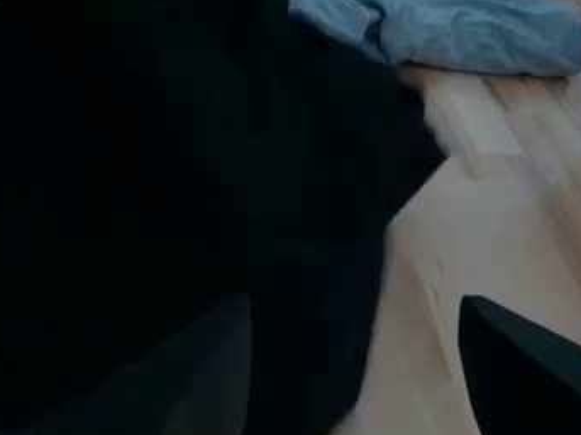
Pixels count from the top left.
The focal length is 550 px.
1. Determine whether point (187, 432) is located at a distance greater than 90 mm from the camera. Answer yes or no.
no
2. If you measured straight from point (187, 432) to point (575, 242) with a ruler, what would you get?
roughly 344 mm
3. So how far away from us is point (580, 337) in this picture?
roughly 298 mm
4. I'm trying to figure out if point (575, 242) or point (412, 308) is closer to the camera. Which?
point (412, 308)
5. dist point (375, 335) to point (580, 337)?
roughly 123 mm
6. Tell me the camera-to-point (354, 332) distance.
roughly 252 mm
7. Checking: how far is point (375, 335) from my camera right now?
roughly 269 mm
